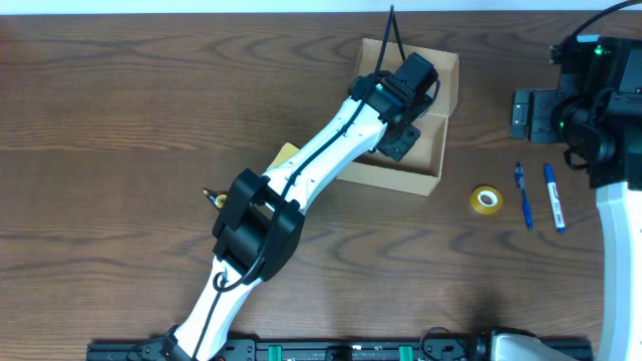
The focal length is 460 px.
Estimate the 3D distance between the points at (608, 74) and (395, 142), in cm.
35.4
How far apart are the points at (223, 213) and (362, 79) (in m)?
0.261
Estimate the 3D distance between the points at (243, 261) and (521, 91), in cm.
41.4
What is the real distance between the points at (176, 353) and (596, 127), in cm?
61.6
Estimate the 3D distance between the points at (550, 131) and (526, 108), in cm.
4.3
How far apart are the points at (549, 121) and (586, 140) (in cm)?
14.3
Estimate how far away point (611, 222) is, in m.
0.424
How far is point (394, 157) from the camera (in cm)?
77.4
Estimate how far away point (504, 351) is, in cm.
64.3
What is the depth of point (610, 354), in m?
0.403
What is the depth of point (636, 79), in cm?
43.9
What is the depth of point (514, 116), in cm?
60.5
